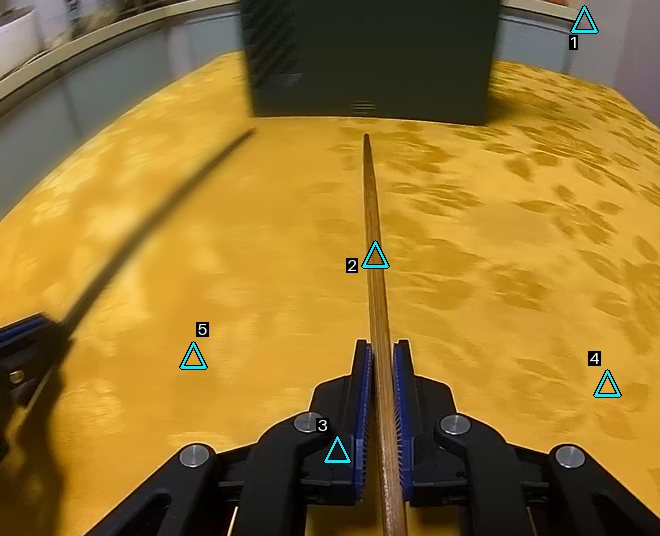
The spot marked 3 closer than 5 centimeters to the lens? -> No
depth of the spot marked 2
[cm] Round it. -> 17 centimeters
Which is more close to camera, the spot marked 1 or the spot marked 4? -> The spot marked 4
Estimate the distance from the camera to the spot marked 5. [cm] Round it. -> 14 centimeters
